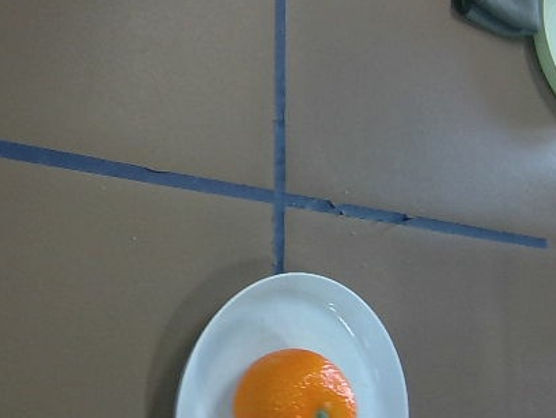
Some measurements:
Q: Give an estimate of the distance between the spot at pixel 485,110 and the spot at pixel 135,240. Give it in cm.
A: 38.5 cm
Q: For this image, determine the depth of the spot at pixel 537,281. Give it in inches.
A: 24.6 in
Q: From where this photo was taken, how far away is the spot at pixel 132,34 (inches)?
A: 15.9 in
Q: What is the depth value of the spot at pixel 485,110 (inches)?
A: 24.3 in
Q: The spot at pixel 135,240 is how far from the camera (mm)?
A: 386 mm
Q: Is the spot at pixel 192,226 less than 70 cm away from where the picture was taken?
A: yes
